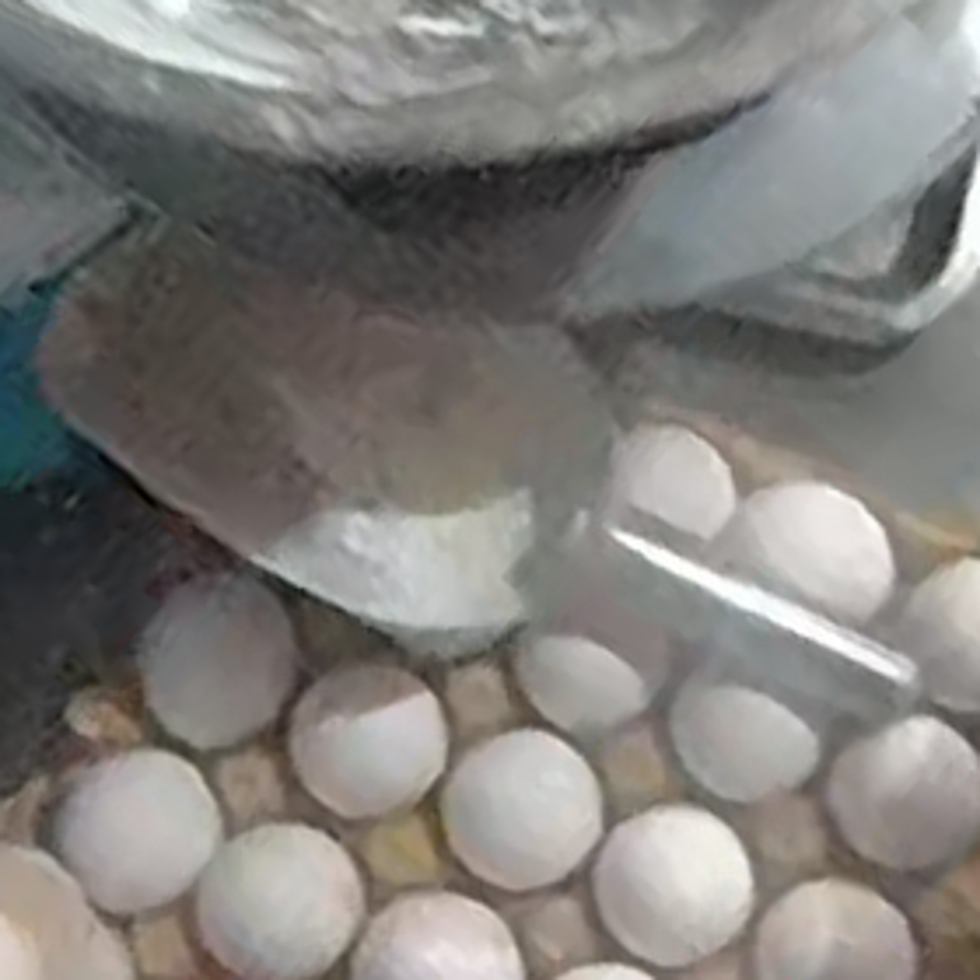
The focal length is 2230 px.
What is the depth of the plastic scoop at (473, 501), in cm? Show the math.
Endpoints: (85, 444), (912, 664)
Physical size ≈ 23.0 cm
Size in pixels = √((912 − 85)² + (664 − 444)²) = 856 px
Depth = focal length × physical size ÷ size in pixels = 2230 × 23.0 ÷ 856 = 59.9 cm
